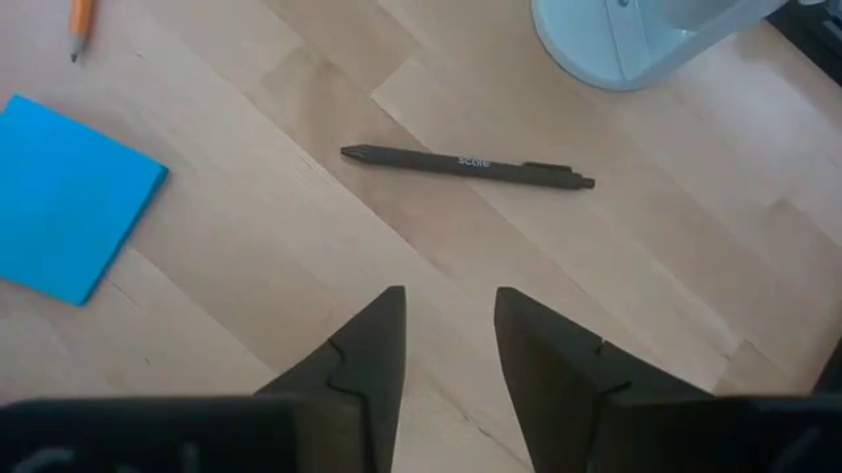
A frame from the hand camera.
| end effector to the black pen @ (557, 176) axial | 14.4 cm. |
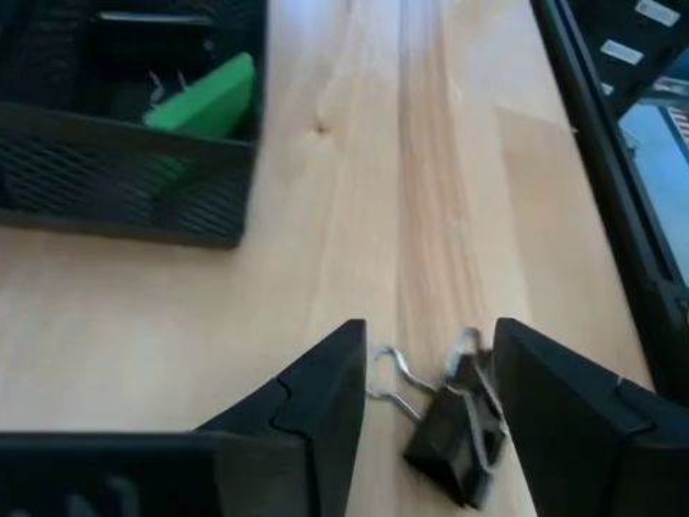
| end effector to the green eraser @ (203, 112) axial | 3.3 cm. |
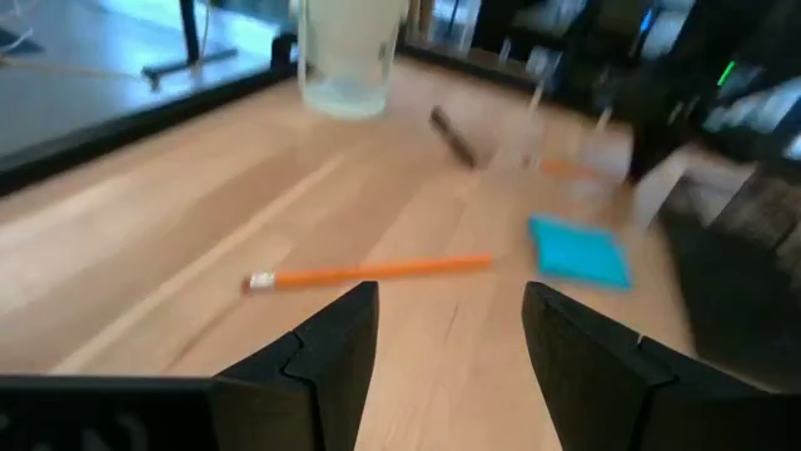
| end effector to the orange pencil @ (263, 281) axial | 13.6 cm. |
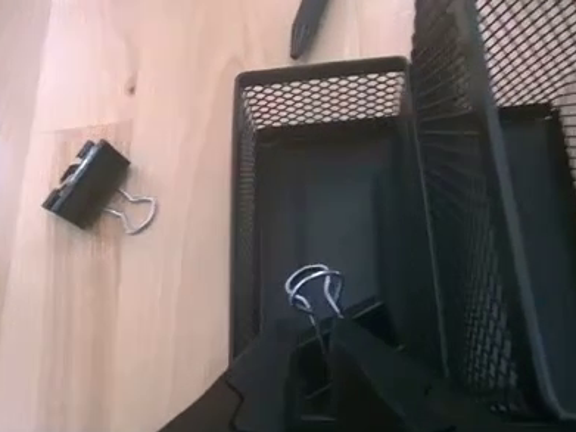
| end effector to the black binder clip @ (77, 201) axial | 8.0 cm. |
